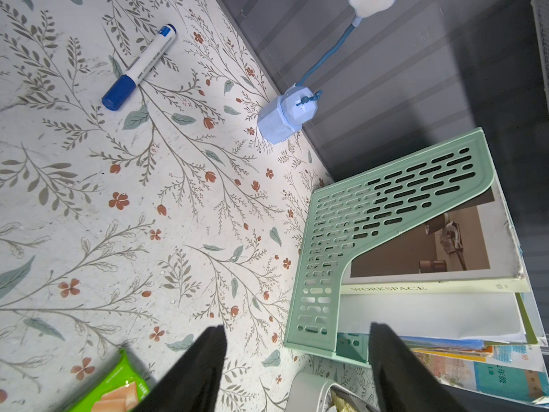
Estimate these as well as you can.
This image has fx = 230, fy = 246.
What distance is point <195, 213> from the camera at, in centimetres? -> About 29 cm.
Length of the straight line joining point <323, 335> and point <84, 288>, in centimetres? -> About 26 cm.
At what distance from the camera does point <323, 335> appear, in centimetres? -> About 29 cm.
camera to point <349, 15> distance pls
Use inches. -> About 14 in.
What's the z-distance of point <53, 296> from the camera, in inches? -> About 8 in.
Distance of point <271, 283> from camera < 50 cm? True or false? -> True.
